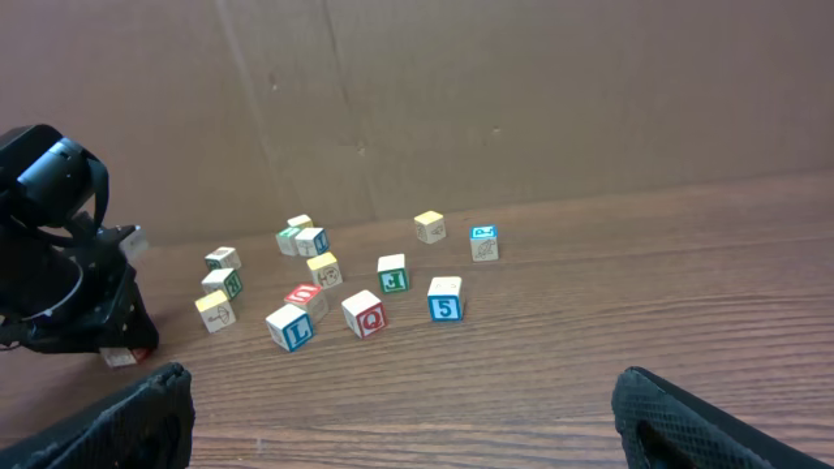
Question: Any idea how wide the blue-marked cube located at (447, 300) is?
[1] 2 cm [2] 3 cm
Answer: [2] 3 cm

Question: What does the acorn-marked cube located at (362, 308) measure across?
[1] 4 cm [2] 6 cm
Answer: [1] 4 cm

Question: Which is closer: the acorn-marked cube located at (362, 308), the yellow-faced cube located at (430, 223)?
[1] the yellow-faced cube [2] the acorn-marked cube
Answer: [2] the acorn-marked cube

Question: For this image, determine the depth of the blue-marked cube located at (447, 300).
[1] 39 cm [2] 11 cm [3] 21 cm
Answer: [1] 39 cm

